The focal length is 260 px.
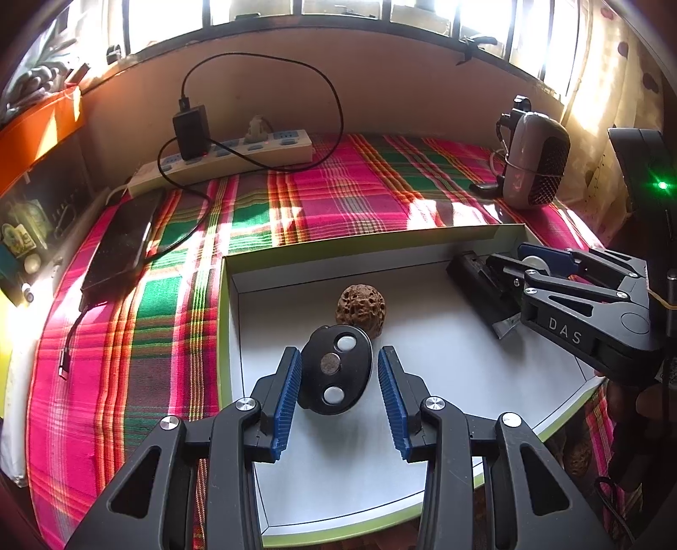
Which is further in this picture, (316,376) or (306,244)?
(306,244)

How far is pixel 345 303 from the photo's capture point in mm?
138

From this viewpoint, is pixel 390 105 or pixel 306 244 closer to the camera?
pixel 306 244

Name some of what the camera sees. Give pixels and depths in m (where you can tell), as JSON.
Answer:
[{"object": "brown walnut", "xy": [361, 305], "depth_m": 0.133}, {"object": "orange shelf", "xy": [38, 131]}, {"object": "black charger", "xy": [191, 132], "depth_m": 0.244}, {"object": "dark phone", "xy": [120, 241], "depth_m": 0.186}]

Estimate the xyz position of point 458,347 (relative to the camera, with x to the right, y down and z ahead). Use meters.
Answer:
(0.075, 0.037, 0.148)

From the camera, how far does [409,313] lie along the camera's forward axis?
16.2 cm

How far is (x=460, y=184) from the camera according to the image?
296mm

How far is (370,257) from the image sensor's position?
0.170 meters

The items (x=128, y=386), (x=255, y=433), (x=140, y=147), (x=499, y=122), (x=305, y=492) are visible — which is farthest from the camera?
(x=140, y=147)

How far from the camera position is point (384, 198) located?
9.91 inches

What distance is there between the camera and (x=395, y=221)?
0.222 metres

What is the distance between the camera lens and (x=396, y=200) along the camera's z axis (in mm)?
251

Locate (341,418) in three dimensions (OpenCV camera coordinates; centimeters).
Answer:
(0.2, 6.6, 12.1)

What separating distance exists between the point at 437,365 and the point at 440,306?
4.3cm

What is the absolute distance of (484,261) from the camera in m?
0.195

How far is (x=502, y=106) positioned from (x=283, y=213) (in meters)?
0.530

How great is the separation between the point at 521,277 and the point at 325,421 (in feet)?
0.468

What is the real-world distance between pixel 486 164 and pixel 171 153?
51.4 centimetres
